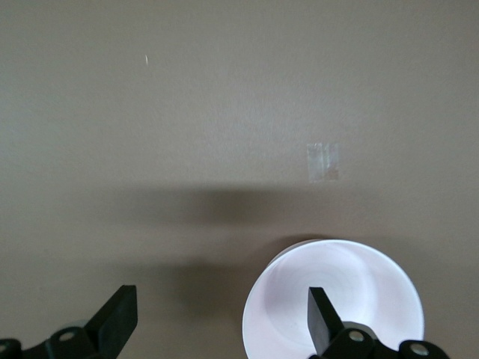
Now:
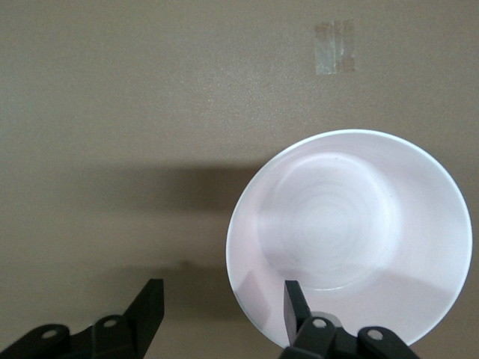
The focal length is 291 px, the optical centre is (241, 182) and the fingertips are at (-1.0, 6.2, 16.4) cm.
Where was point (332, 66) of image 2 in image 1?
[321, 175]
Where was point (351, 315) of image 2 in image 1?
out of view
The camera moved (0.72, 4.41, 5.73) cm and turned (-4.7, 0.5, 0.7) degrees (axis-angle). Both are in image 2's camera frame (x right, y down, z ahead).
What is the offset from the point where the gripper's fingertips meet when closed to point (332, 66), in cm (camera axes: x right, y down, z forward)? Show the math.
Match in image 1: (321, 175)
Lens distortion: small
With the camera's turn undone = (321, 175) rotated by (4.7, -0.5, -0.7) degrees = (318, 150)
Disparity in y = 150 - 66 = 84 px
Pixels from centre = 150 - 182 = -32 px
Depth = (focal length · move down - pixels from centre · move ahead) / disparity = (291 · 4.41 - (-32) · 5.73) / 84 = (1283.31 - (-183.36)) / 84 = 1466.67 / 84 = 17.5 cm
Right of the camera = (x - centre x) · depth / focal length = (332 - 241) · 17.5 / 291 = 5.5 cm
Down from the camera = (y - centre y) · depth / focal length = (66 - 182) · 17.5 / 291 = -7.0 cm
Offset = (right, down, depth) - fingertips = (5.5, -7.0, 17.5) - (-1.0, 6.2, 16.4) = (6.5, -13.2, 1.1) cm
Would the fingertips close on that exact spot? no
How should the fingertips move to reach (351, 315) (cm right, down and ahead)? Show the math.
Match in image 1: out of view, so can't triangulate
Estimated depth ≈ 17.7 cm
Right of the camera = (x - centre x) · depth / focal length = (351 - 241) · 17.7 / 291 = 6.7 cm
Down from the camera = (y - centre y) · depth / focal length = (315 - 182) · 17.7 / 291 = 8.1 cm
Offset = (right, down, depth) - fingertips = (6.7, 8.1, 17.7) - (-1.0, 6.2, 16.4) = (7.7, 1.9, 1.3) cm
Would the fingertips close on that exact spot? no
